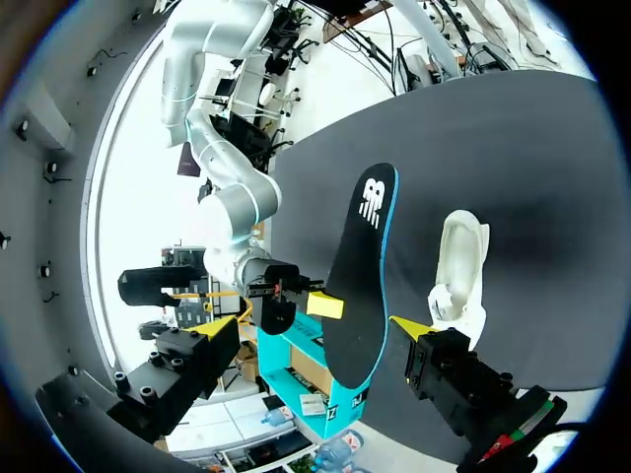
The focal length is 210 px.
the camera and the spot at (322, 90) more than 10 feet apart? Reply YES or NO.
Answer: NO.
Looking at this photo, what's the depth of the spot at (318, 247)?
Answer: Roughly 2.2 feet.
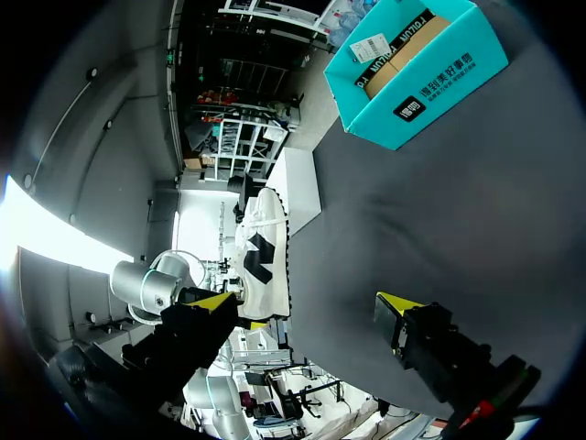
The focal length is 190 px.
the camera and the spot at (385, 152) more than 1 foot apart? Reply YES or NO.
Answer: YES.
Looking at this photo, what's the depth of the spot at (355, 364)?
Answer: Roughly 1.6 feet.
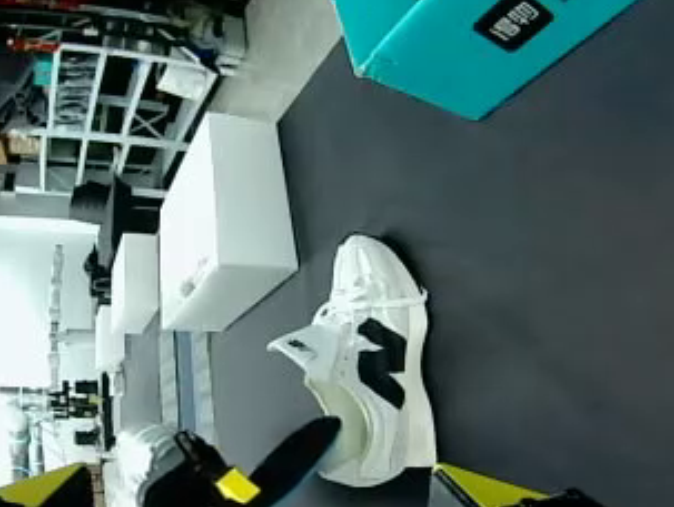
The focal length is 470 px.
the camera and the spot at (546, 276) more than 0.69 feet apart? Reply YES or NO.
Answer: YES.
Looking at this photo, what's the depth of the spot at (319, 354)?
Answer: Roughly 1.5 feet.
